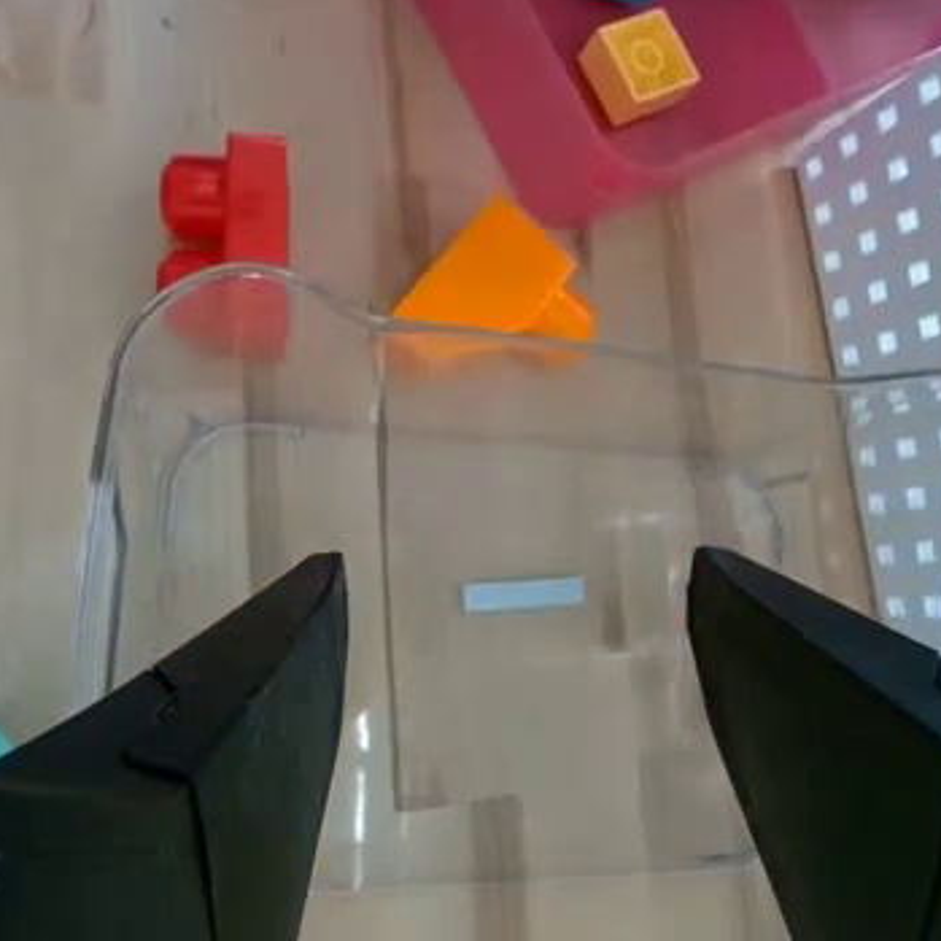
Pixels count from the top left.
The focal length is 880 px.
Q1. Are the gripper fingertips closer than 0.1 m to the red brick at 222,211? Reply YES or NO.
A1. NO

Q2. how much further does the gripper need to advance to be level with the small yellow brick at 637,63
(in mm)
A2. 264

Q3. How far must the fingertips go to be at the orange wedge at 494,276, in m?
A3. 0.197

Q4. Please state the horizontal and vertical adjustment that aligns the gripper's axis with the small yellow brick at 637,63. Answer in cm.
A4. right by 5.8 / up by 7.7

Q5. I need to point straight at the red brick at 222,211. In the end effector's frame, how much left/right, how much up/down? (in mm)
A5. left by 81 / up by 30

